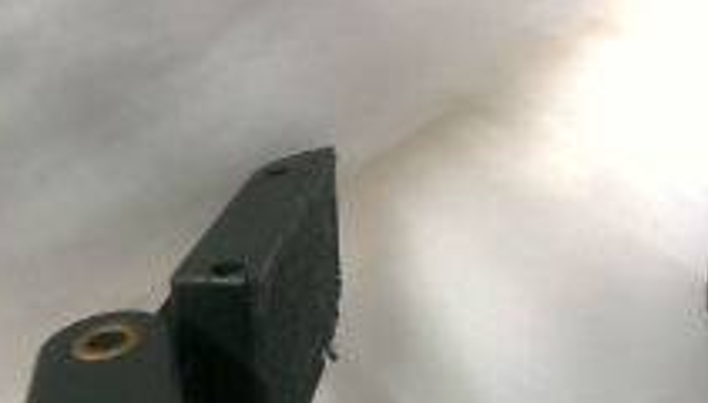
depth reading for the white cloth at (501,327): 5.7 in.
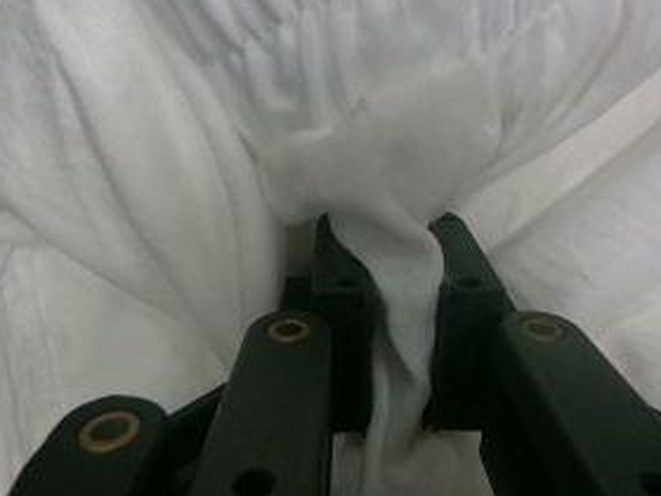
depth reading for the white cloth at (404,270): 3.4 in.
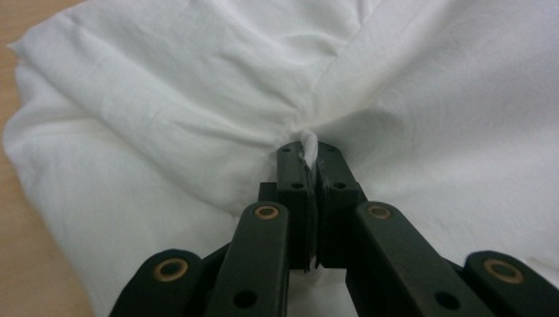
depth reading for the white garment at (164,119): 4.7 in.
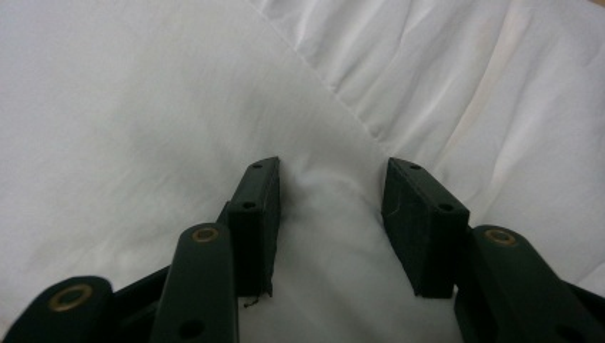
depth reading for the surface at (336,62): 6.1 in.
